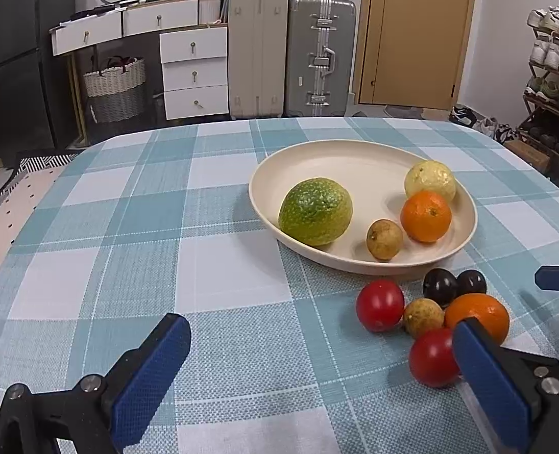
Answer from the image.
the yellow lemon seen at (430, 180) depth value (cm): 25.5
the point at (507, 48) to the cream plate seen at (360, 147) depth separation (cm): 117.3
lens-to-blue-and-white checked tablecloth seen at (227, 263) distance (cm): 23.6
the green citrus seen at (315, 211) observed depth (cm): 21.5
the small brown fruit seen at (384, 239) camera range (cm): 21.6
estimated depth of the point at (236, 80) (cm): 150.1
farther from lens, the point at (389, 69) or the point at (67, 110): point at (389, 69)
